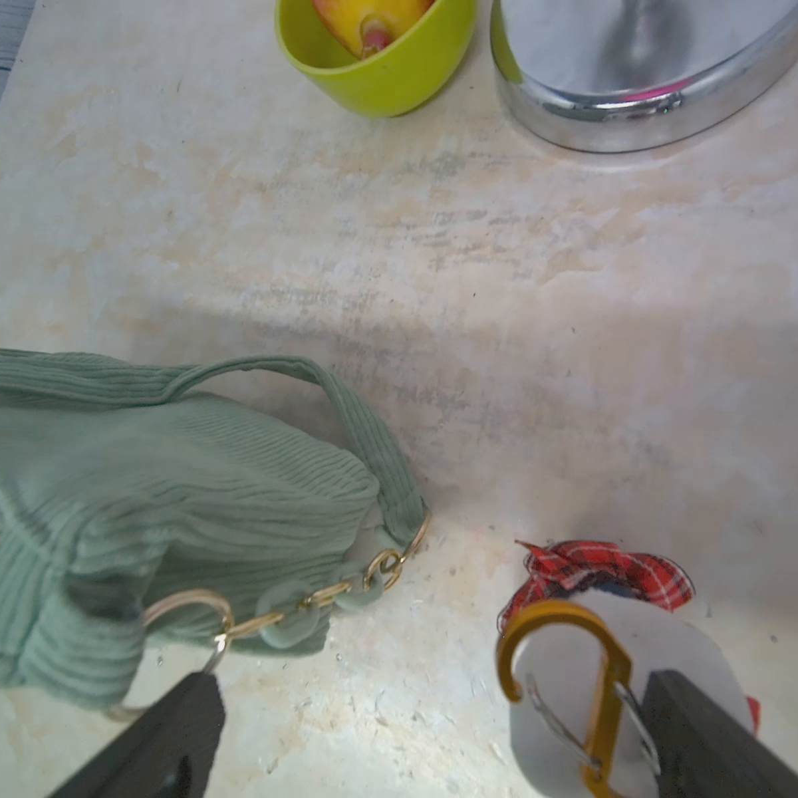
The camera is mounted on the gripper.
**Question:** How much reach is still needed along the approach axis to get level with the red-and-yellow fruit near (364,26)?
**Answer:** 207 millimetres ahead.

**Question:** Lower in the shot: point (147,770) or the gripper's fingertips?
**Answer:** Point (147,770) is lower in the shot.

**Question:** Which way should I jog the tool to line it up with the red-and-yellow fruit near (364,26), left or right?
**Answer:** Easy: left.

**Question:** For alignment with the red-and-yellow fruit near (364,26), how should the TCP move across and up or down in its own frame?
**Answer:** Go 34 millimetres left and 150 millimetres up.

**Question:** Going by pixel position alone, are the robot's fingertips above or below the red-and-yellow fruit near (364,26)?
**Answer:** In the photo, the robot's fingertips are below the red-and-yellow fruit near (364,26).

